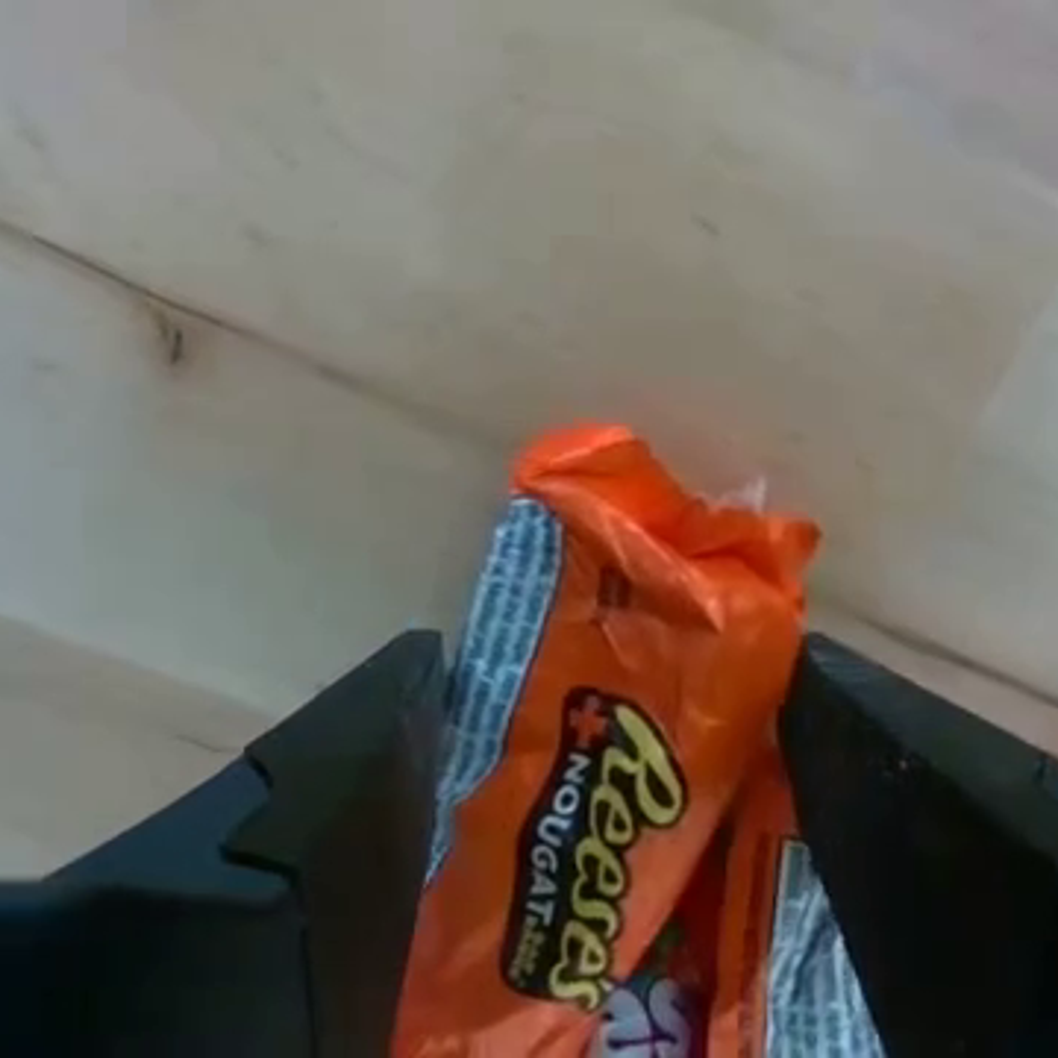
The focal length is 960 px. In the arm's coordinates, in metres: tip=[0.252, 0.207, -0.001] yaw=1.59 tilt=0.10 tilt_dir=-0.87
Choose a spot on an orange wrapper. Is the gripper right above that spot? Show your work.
Orange wrapper: at (639, 606)
Going straight down, the gripper lands at: (636, 684)
Gap right in the picture ≈ -0.001 m
Gap up in the picture ≈ 0.015 m
Picture right, in the arm's axes = (cos(yaw), sin(yaw)) = (cos(1.59), sin(1.59)) = (-0.019, 1.000)
Picture up, in the arm's axes = (-sin(yaw), cos(yaw)) = (-1.000, -0.019)
Move = gap right * picture right + gap up * picture up = -0.001 * (-0.019, 1.000) + 0.015 * (-1.000, -0.019) = (-0.015, -0.001) m
New position = tip + move = (0.252, 0.207) + (-0.015, -0.001) = (0.237, 0.206) m
Distance to move = sqrt((-0.015)^2 + (-0.001)^2) = 0.015 m
Lined up (within 0.02 m)? 0.015 < 0.02, so yes
